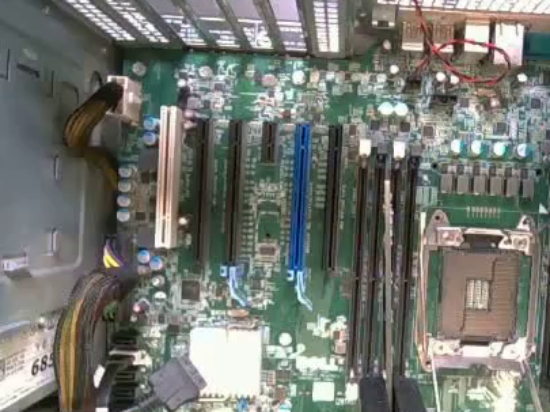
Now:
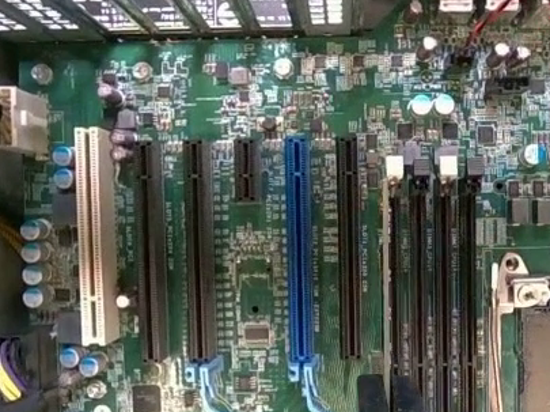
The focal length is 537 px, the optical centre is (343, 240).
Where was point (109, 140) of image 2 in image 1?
[182, 116]
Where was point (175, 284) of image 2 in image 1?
[216, 214]
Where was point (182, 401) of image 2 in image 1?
[214, 293]
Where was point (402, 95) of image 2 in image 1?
[375, 101]
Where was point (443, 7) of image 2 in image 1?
[404, 47]
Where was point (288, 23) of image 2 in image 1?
[304, 48]
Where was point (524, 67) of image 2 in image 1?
[456, 89]
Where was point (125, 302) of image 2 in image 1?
[184, 221]
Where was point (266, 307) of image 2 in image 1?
[275, 234]
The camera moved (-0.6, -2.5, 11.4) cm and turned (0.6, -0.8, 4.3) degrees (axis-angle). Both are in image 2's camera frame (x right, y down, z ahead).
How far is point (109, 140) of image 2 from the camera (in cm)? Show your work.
In image 1: (182, 116)
Lens distortion: small
Corrected for the turn = (182, 116) rotated by (-0.6, 0.8, -4.3) degrees = (182, 134)
Disparity in x = 182 - 109 = 73 px
Pixels from centre = 182 - 343 = -161 px
Depth = (focal length * move right - pixels from centre * move ahead) / disparity = (537 * (-0.6) - (-161) * 11.4) / 73 = (-322.2 - (-1835.4)) / 73 = 1513.2 / 73 = 20.7 cm
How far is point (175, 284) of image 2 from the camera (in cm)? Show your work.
In image 1: (216, 214)
Lens distortion: small
Corrected for the turn = (216, 214) rotated by (-0.6, 0.8, -4.3) degrees = (223, 229)
Disparity in y = 229 - 284 = -55 px
Pixels from centre = 229 - 240 = -11 px
Depth = (focal length * move down - pixels from centre * move ahead) / disparity = (537 * (-2.5) - (-11) * 11.4) / (-55) = (-1342.5 - (-125.4)) / (-55) = -1217.1 / (-55) = 22.1 cm
